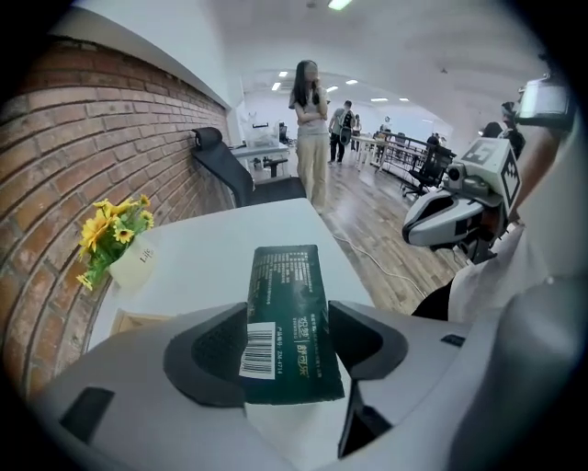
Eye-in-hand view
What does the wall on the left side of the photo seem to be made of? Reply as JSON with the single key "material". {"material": "brick"}
Please tell me the depth of the person @ (311, 120) as seen from the camera. [mm] approx. 1170 mm
Next: depth of point (163, 227) minus depth of the spot @ (287, 277). [mm] approx. 245 mm
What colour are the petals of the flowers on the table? Yellow
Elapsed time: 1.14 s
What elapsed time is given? 1.14 s
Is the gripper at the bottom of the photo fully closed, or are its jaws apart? Its jaws are apart, with a box between them.
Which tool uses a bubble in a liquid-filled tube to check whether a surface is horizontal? A spirit level
The spot @ (287, 277) and the person @ (311, 120): distance (mm)? approx. 1633 mm
Distance, point (223, 163) to point (220, 298) (mm)? approx. 1065 mm
